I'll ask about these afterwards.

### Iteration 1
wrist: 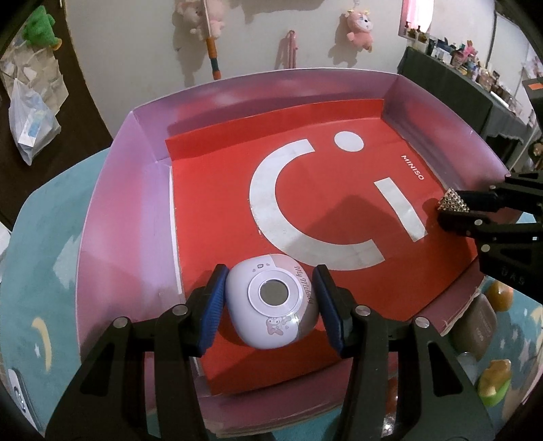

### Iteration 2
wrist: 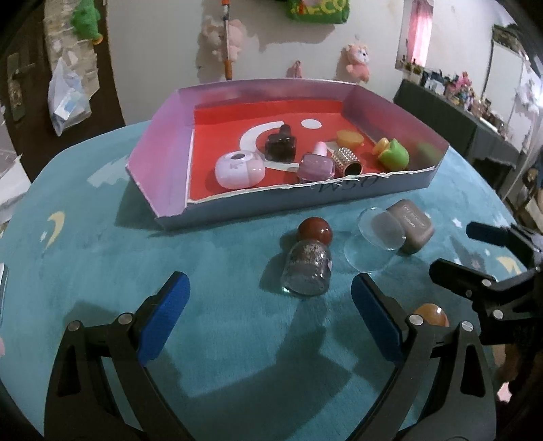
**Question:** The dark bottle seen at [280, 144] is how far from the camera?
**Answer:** 22.0 cm

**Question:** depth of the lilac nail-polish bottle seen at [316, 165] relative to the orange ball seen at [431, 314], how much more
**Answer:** 9.4 cm

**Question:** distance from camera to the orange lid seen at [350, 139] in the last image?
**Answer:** 24.6 cm

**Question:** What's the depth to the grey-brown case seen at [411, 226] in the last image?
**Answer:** 15.0 cm

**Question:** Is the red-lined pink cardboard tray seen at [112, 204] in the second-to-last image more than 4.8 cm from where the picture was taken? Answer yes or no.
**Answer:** yes

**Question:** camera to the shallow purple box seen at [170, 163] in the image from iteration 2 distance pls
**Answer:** 19.2 cm

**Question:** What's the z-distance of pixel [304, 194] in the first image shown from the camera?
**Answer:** 16.5 cm

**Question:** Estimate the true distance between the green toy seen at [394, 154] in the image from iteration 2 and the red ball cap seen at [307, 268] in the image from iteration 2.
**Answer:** 18.8 cm

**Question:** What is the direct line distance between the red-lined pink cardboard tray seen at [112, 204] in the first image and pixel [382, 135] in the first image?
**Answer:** 26.2 cm

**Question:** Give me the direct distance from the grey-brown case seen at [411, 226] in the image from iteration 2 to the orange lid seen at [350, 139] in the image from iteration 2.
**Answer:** 14.6 cm

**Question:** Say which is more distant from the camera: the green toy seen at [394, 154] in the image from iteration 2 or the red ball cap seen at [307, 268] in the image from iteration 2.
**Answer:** the green toy

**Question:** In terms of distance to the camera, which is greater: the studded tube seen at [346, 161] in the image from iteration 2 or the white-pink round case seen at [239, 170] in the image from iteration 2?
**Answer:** the studded tube

